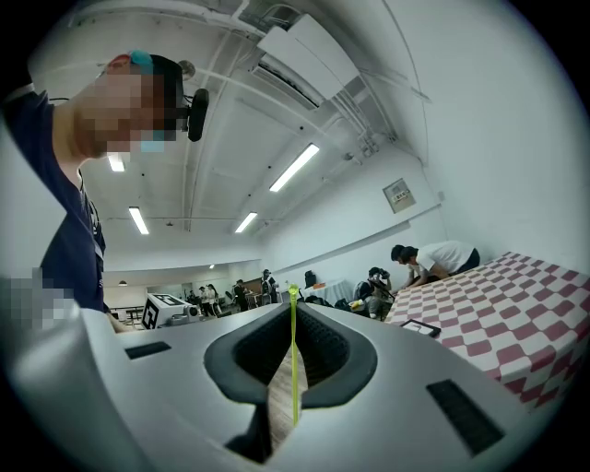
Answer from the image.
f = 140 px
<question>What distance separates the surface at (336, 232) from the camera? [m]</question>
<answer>about 3.327 m</answer>
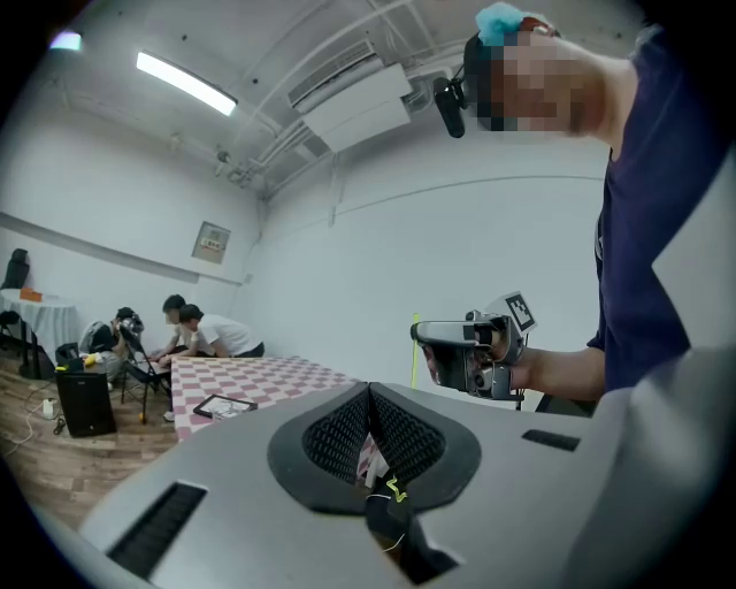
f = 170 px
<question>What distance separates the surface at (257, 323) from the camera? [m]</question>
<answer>about 1.973 m</answer>
